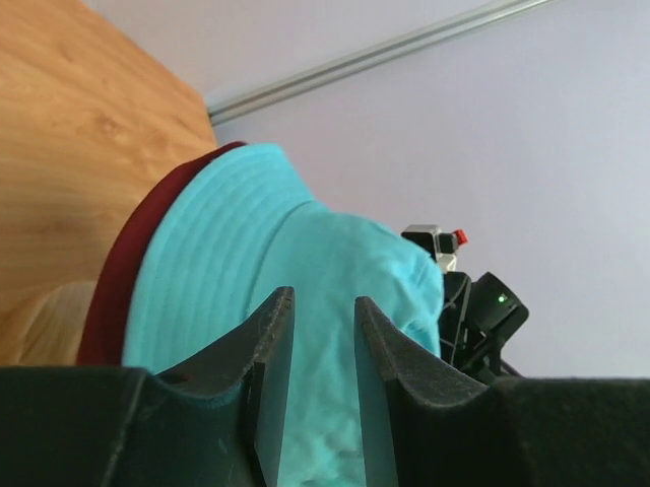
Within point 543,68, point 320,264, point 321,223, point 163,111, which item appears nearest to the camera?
point 320,264

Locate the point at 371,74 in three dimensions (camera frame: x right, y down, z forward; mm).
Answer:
(90, -330, 858)

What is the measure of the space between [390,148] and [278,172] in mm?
617

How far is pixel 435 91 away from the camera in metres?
0.846

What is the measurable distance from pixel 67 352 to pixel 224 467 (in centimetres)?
25.0

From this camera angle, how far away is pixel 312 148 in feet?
2.875

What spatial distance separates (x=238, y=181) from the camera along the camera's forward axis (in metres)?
0.244

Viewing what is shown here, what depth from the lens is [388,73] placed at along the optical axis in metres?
0.854

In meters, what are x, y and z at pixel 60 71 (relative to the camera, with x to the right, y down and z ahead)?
(-0.238, -0.155, 0.392)

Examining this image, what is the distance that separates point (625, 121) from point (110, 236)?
2.910 feet

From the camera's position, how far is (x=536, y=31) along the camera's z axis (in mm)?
819

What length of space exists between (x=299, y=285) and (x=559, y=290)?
2.553 ft

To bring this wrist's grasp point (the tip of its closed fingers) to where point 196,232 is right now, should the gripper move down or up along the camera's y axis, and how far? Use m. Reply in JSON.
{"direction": "up", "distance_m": 0.025}

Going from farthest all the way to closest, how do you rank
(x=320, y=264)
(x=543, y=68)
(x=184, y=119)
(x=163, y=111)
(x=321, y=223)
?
(x=543, y=68)
(x=184, y=119)
(x=163, y=111)
(x=321, y=223)
(x=320, y=264)

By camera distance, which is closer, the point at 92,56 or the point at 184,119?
the point at 92,56

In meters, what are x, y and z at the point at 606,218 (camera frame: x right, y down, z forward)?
(0.531, -0.047, 0.819)

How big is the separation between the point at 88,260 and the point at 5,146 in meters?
0.099

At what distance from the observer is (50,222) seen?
31.8 cm

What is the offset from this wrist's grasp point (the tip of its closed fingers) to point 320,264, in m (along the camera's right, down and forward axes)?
(-0.002, -0.010, 0.070)

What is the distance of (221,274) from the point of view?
21.0 centimetres

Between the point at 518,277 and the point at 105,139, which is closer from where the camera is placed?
the point at 105,139

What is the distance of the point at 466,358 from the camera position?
1.680 feet

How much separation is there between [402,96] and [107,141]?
58.8 centimetres

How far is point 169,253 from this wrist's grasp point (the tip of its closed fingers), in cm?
9.0

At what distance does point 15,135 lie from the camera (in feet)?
1.022

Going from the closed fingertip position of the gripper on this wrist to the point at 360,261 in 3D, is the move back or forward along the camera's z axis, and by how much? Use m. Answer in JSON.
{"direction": "forward", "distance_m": 0.073}
